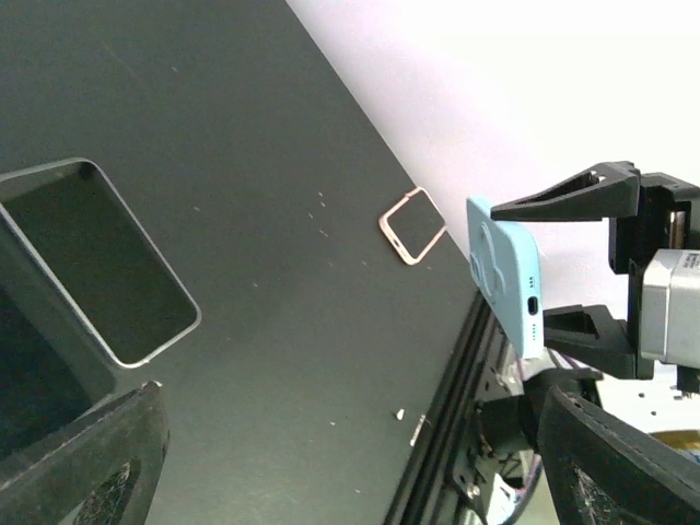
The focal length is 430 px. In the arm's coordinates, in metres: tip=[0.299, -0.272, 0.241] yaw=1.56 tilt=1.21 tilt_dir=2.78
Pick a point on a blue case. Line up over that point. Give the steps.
Blue case: at (504, 254)
Going straight down, the gripper lands at: (75, 503)
Error right in the image ≈ 0.130 m
Error up in the image ≈ 0.121 m
Image right, in the arm's axes = (cos(yaw), sin(yaw)) = (cos(1.56), sin(1.56)) = (0.011, 1.000)
Image up, in the arm's axes = (-sin(yaw), cos(yaw)) = (-1.000, 0.011)
Move = error right × image right + error up × image up = 0.130 × (0.011, 1.000) + 0.121 × (-1.000, 0.011) = (-0.120, 0.131) m
Target = tip + move = (0.299, -0.272) + (-0.120, 0.131) = (0.179, -0.141) m
Length of the move = √((-0.120)² + 0.131²) = 0.178 m
Lined up to begin with (within 0.02 m)? 0.178 ≥ 0.02, so no
